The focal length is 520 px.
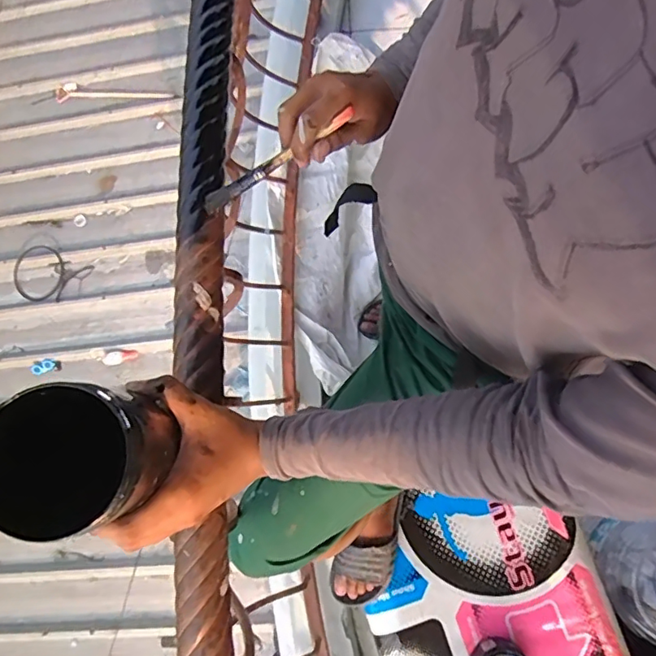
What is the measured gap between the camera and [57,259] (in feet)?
8.525

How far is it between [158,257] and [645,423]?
2.574m

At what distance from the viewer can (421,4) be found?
5.162 ft

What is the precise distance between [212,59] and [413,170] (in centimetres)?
28.2

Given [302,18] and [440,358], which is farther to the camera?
[302,18]

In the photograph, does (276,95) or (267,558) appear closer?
(267,558)

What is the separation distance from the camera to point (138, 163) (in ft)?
8.658

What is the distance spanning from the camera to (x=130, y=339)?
2.529 metres

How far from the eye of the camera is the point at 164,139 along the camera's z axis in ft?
8.781

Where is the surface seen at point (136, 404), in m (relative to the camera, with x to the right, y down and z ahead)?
(-0.138, 0.055, 0.383)

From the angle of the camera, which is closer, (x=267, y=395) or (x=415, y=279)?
(x=415, y=279)

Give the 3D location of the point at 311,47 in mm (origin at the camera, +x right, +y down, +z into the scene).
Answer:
(-45, -770, 1387)

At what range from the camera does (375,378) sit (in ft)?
1.944

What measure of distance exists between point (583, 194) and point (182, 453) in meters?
0.321

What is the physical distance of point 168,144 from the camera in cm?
264.9

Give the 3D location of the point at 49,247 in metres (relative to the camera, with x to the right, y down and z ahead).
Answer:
(-1.386, -0.404, 2.604)

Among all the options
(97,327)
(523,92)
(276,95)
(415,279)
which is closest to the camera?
(523,92)

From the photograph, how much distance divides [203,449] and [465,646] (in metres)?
0.829

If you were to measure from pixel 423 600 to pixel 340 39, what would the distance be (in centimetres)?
133.1

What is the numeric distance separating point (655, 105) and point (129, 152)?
111.72 inches

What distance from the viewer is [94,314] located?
255.1 cm

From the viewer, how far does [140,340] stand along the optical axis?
2527 millimetres

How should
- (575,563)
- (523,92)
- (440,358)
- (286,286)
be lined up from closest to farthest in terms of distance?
(523,92) → (440,358) → (575,563) → (286,286)
